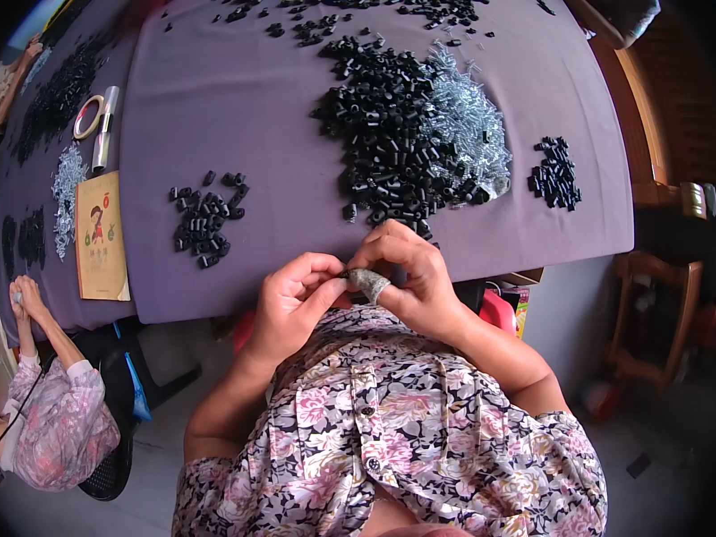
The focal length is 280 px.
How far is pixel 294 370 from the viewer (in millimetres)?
334

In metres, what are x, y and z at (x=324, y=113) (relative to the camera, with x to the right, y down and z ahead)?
(-0.038, -0.182, 0.283)

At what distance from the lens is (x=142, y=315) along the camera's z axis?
0.298m

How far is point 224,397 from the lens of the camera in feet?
0.884

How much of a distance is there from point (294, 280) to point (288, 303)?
0.022 m

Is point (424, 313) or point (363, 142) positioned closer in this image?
point (424, 313)

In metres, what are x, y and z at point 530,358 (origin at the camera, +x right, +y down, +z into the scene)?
(0.227, 0.113, 0.294)

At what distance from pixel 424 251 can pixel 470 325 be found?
0.099 m

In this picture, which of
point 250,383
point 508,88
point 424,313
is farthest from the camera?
point 508,88

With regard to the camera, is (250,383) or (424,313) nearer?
(424,313)

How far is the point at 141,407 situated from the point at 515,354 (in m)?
0.886

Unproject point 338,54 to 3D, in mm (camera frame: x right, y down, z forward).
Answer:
(-22, -273, 270)

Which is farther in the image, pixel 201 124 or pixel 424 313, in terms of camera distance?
pixel 201 124

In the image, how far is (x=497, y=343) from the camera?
0.276 m

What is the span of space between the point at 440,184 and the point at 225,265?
10.49 inches

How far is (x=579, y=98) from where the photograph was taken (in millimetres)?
303

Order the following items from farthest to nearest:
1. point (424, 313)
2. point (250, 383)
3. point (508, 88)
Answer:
point (508, 88), point (250, 383), point (424, 313)

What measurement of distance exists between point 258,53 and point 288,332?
35.5cm

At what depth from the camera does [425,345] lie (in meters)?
0.315

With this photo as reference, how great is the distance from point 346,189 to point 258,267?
13.5cm

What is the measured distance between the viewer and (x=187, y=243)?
0.952 ft

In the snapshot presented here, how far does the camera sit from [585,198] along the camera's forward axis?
0.326m

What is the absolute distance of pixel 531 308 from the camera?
106.2 cm
